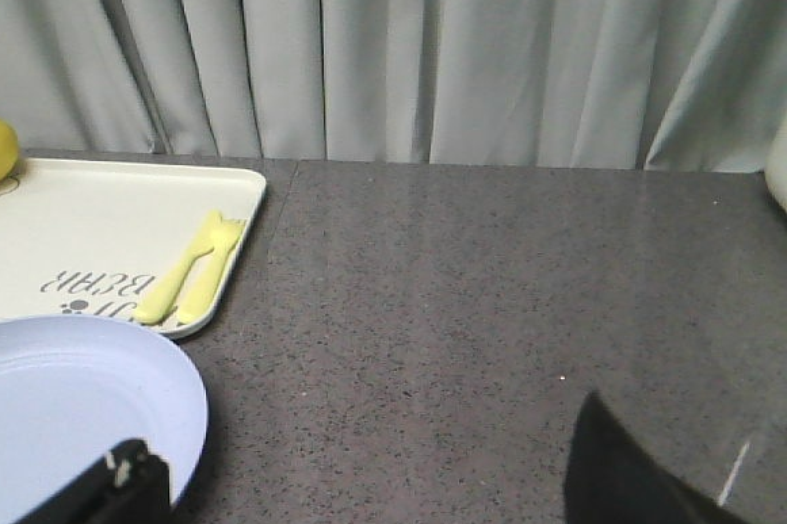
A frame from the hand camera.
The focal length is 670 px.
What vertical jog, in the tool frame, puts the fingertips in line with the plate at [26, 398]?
0.138 metres down
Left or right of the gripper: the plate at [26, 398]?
Left
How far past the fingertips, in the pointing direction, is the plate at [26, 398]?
0.278 metres
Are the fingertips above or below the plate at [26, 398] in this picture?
Below
